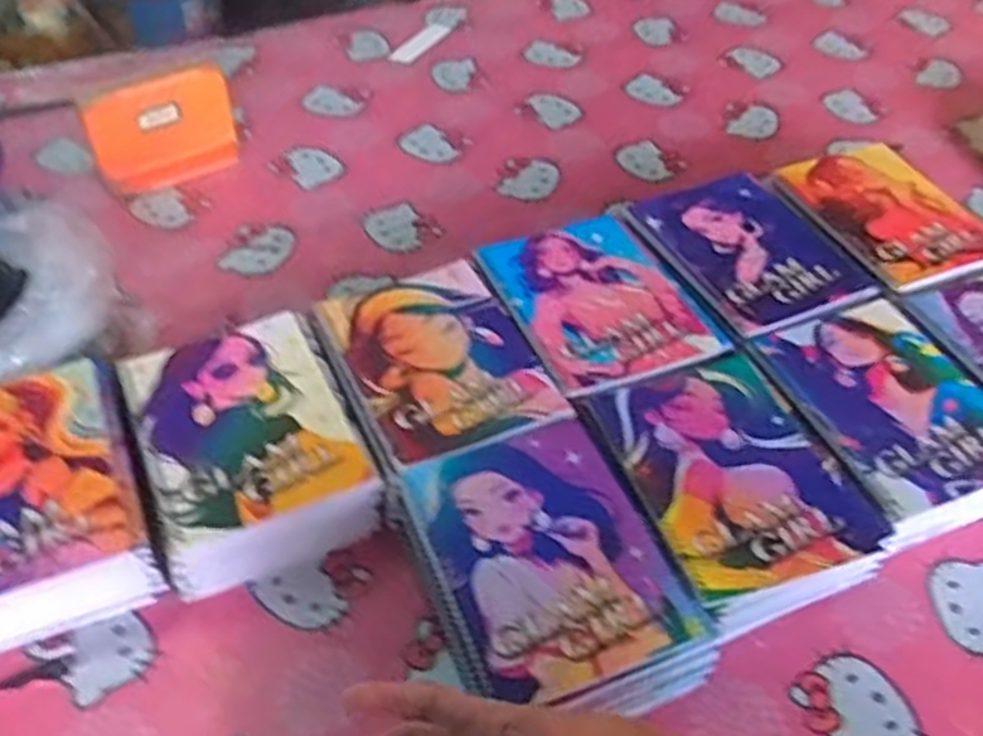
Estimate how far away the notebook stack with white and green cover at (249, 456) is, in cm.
72.7
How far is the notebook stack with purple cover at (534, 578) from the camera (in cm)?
65.8
